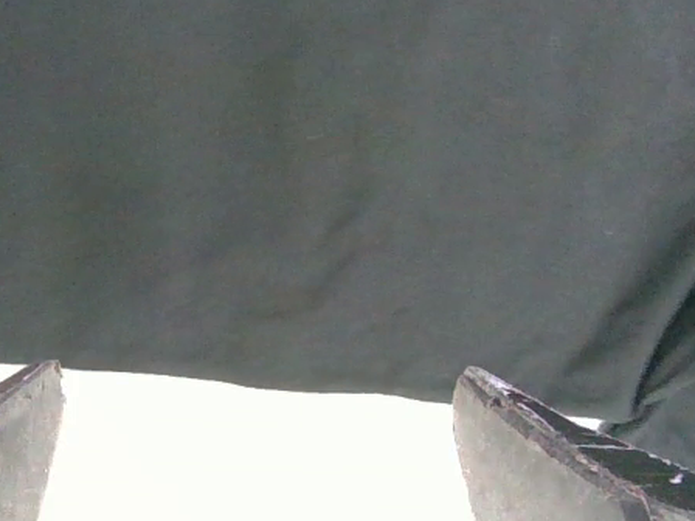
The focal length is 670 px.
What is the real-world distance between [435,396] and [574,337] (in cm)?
8.4

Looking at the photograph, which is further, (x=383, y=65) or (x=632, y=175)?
(x=632, y=175)

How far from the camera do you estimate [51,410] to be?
0.441ft

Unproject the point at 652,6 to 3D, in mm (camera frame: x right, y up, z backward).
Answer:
(133, 112, -325)

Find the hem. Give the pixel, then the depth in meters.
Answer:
(204,368), 0.244 meters

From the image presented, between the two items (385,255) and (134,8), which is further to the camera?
(385,255)

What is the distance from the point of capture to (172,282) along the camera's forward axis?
23.2cm

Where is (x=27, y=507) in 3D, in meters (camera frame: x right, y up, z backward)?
(-0.061, -0.047, -0.117)

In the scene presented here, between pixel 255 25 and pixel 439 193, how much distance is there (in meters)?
0.10

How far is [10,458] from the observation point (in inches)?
4.29

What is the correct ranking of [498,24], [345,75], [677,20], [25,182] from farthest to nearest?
1. [677,20]
2. [498,24]
3. [345,75]
4. [25,182]

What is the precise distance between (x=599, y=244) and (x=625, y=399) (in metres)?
0.08

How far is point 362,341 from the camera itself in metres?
0.28

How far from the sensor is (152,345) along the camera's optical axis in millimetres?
232

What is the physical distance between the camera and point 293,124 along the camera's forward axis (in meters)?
0.24

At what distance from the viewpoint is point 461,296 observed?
301 millimetres

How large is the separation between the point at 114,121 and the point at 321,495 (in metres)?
0.18

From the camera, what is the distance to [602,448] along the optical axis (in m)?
0.10
